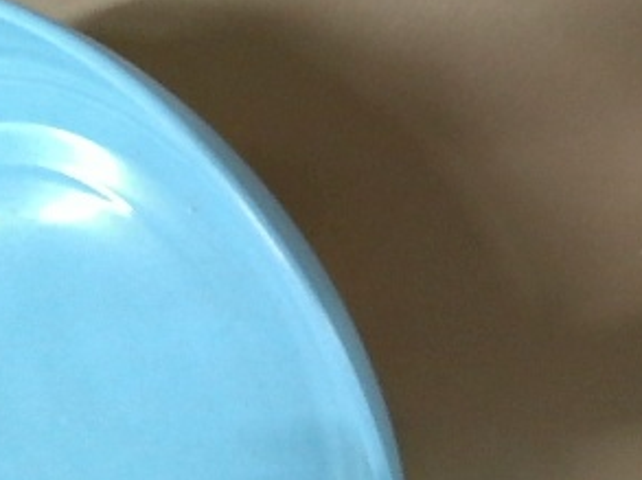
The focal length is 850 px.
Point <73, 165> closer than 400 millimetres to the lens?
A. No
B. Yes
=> B
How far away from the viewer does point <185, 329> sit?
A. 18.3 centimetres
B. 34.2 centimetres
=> A
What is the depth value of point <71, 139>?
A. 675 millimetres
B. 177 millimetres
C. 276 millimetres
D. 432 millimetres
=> B
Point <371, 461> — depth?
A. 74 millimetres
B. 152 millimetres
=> B
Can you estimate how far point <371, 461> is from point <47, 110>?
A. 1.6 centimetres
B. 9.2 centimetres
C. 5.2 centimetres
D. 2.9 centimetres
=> B
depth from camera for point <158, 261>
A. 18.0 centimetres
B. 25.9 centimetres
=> A
